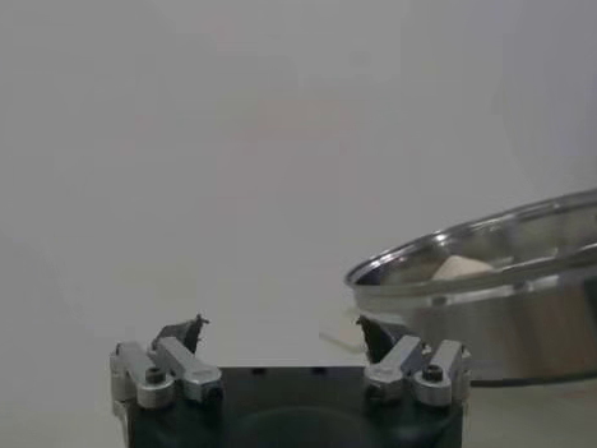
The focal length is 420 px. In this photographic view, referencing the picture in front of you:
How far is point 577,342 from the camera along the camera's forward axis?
0.252 metres

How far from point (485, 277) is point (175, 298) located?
1.504 ft

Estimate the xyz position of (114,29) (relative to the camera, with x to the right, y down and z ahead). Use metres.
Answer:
(-0.273, -0.286, 0.602)

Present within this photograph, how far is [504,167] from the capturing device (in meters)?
0.814

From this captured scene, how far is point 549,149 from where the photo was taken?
85.0 cm

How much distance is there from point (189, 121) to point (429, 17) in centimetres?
48.3

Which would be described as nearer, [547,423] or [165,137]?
[547,423]

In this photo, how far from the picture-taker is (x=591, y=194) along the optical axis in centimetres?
45.8

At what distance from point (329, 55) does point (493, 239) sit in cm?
40.7

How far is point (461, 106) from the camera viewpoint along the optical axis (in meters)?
0.798

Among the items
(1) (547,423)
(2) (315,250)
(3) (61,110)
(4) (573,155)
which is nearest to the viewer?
(1) (547,423)

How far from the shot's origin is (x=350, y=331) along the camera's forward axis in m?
0.328

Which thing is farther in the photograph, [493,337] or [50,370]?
[50,370]

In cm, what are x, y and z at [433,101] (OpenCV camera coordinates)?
(23.7, -21.7, 78.0)

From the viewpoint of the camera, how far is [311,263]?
68.0 centimetres

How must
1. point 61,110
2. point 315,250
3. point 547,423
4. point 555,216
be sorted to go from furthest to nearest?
point 315,250
point 61,110
point 555,216
point 547,423

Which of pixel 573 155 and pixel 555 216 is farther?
pixel 573 155

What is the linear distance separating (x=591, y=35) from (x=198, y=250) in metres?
0.898

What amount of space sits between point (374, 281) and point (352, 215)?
0.926 feet

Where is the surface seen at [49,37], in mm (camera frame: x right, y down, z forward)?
(-356, -266, 571)

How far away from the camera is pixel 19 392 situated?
0.535 metres

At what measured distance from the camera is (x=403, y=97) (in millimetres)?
760

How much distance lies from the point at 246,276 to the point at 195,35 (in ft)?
1.251
